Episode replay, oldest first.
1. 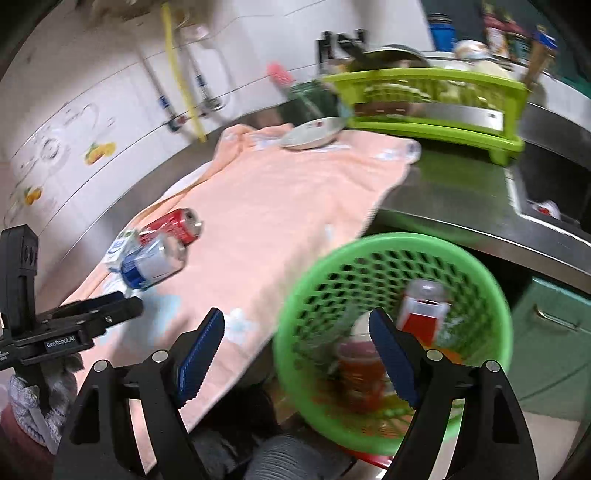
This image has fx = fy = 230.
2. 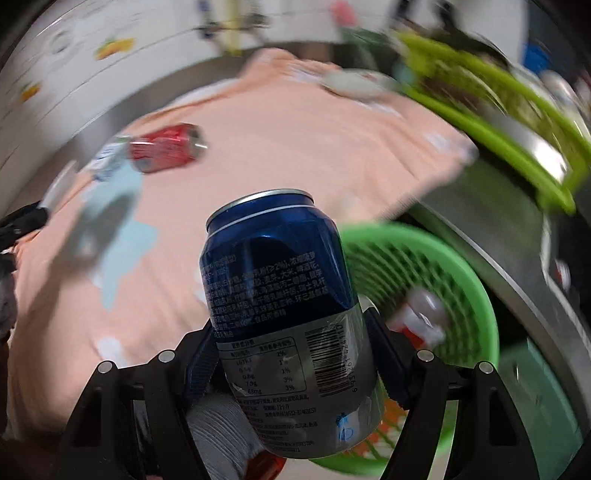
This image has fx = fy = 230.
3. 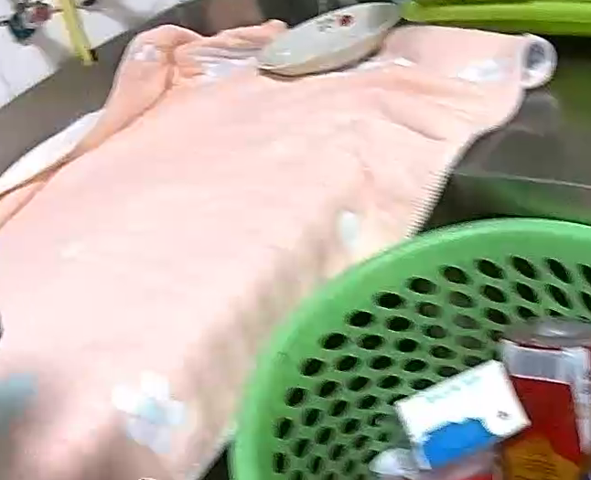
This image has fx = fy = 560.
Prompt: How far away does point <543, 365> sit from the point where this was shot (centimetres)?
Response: It's 29.2 centimeters away.

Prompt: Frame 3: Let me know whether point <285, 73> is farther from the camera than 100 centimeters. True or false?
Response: false

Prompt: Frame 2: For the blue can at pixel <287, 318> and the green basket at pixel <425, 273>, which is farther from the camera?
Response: That's the green basket.

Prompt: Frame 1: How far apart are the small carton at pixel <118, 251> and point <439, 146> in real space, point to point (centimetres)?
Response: My estimate is 74.7 centimeters.

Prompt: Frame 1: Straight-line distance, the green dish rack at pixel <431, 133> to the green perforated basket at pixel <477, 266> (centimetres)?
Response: 27.0 centimeters

